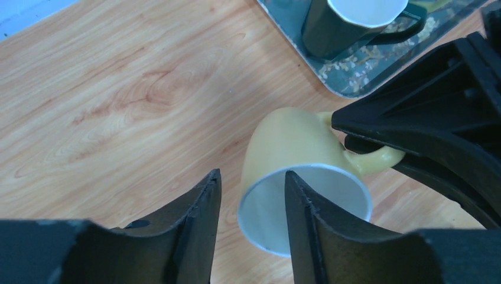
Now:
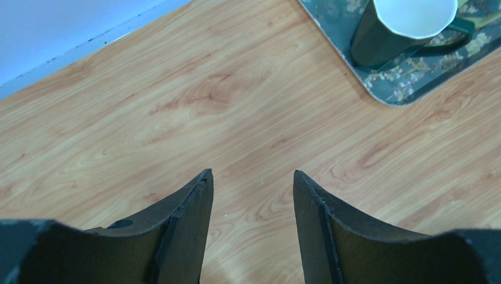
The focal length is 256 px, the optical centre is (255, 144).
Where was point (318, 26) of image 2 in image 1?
[266, 12]
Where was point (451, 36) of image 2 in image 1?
[402, 22]
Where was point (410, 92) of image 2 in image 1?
[365, 81]
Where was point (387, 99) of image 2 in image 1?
[342, 91]
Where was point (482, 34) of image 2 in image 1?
[431, 18]
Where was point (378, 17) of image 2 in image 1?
[329, 3]
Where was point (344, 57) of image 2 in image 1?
[296, 46]
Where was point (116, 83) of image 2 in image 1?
[24, 87]
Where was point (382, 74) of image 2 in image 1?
[337, 64]
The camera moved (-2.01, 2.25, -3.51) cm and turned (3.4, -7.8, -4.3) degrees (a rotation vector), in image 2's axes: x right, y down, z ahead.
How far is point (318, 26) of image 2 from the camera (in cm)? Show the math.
Same point in image 1: (266, 12)
Lens distortion: small
With the camera's turn undone = (266, 12) rotated by (-3.4, 7.8, 4.3) degrees = (310, 31)
Disparity in x = 310 - 318 = -8 px, too small to triangulate
Estimated depth ≈ 37.0 cm
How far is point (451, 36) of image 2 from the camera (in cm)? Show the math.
Same point in image 1: (402, 22)
Lens distortion: small
With the camera's turn undone = (402, 22) rotated by (-3.4, 7.8, 4.3) degrees = (457, 43)
Disparity in y = 43 - 36 = 7 px, too small to triangulate
Estimated depth ≈ 35.2 cm
